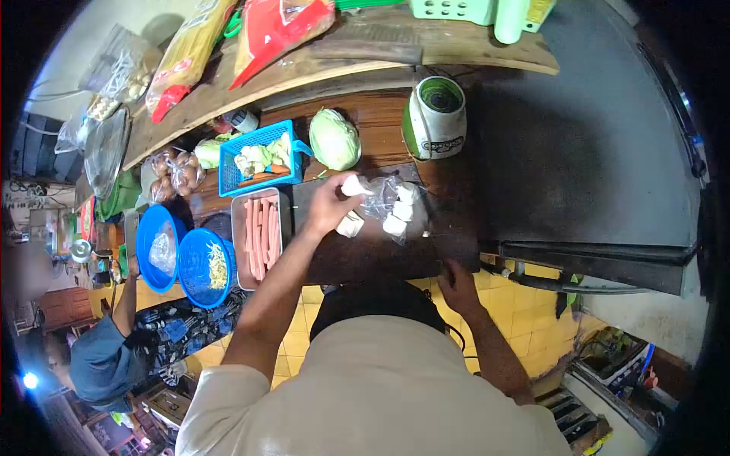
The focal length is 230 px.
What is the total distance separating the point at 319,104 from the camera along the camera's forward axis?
2.140ft

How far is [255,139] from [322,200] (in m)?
0.381

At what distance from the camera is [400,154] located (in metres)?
0.627

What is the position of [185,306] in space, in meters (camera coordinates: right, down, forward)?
(-0.839, 0.318, 0.867)

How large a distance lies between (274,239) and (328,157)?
263mm

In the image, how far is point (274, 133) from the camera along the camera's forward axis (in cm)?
59.6

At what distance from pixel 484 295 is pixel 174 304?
1.848 metres

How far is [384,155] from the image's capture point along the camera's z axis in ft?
2.064

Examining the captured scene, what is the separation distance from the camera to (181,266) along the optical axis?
58.4 centimetres

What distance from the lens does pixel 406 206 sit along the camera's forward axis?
57.3cm

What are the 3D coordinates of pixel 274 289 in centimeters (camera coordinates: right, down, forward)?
(-14.5, 8.5, 38.0)

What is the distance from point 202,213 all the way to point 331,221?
23.41 inches

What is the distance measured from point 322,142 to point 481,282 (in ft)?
4.407

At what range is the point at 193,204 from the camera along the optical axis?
707 millimetres

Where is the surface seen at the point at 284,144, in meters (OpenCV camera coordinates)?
(-0.202, -0.261, 0.578)

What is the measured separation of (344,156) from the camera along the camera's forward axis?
0.570 m

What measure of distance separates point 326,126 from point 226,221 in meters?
0.447

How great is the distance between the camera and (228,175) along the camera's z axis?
60.9 centimetres
